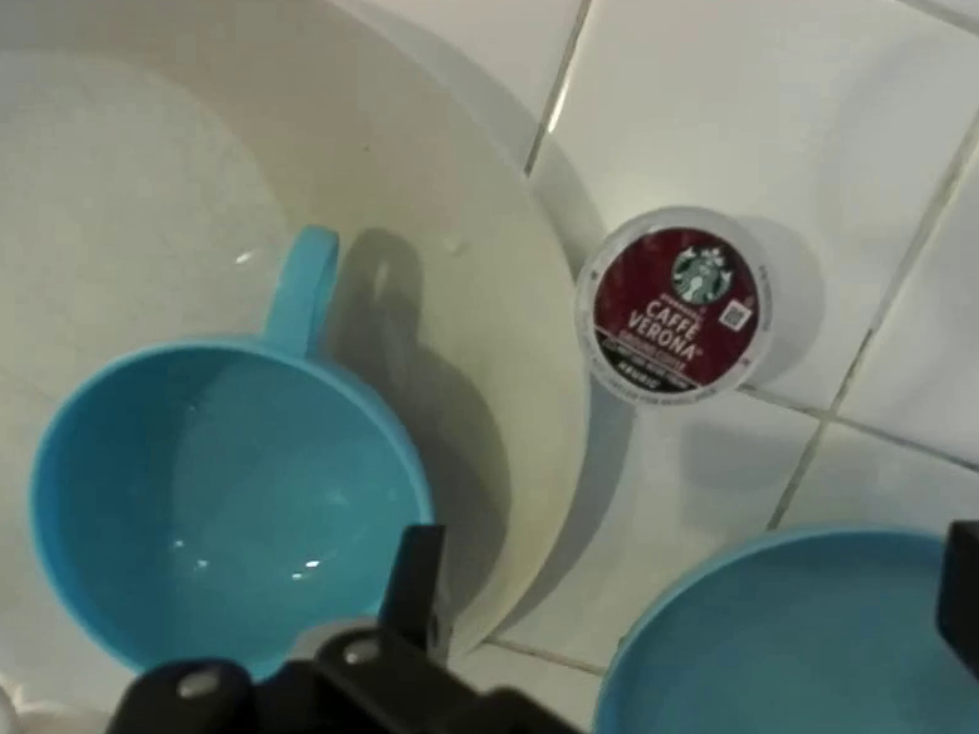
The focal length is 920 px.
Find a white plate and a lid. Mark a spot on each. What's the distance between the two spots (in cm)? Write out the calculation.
White plate: pixel (68, 143), depth: about 23.9 cm
Lid: pixel (671, 301), depth: about 22.5 cm
Offset across the image: about 16.0 cm
Depth offset = 23.9 - 22.5 = 1.4 cm
Straight-line distance = sqrt(offset across the image^2 + depth offset^2) = sqrt(16.0^2 + 1.4^2) = 16.1 cm
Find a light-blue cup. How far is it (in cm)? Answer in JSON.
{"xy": [230, 483], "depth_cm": 27.9}
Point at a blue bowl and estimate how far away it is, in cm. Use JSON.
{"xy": [788, 665], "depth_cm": 30.8}
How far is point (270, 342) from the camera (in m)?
0.220
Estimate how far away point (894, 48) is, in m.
0.241
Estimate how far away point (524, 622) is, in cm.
31.0
